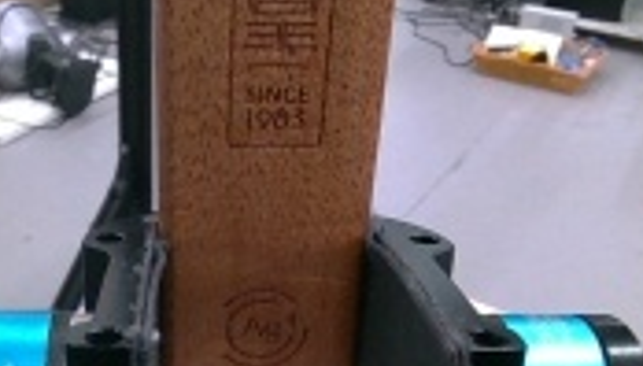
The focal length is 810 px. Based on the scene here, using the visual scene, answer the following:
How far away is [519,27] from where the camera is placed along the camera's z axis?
3304 mm

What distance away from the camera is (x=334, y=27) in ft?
0.28

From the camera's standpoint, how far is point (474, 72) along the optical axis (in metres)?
3.12

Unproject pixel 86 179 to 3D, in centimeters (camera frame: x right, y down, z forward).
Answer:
(-63.1, -1.2, 209.9)

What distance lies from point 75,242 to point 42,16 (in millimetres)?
1025

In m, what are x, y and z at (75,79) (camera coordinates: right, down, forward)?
(-0.754, -0.319, 2.404)

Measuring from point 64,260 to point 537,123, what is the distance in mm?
1643

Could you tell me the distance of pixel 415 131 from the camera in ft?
8.55

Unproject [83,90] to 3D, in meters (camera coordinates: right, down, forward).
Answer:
(-0.739, -0.288, 2.430)

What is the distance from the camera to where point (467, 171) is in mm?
2383

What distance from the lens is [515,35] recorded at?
3185mm

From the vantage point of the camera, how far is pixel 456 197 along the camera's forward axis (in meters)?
2.24

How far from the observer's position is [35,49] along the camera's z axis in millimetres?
2407

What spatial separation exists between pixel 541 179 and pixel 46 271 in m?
1.41

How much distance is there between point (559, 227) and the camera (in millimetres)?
2167
